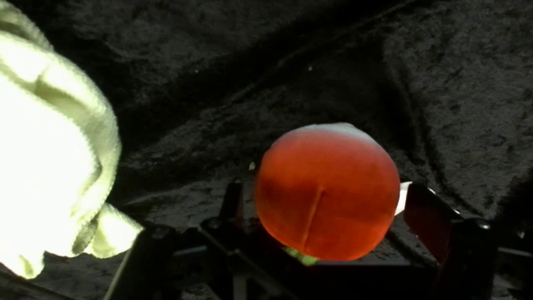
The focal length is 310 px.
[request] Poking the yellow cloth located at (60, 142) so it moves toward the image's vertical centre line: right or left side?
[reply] left
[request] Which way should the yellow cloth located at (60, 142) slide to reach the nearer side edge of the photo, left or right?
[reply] left
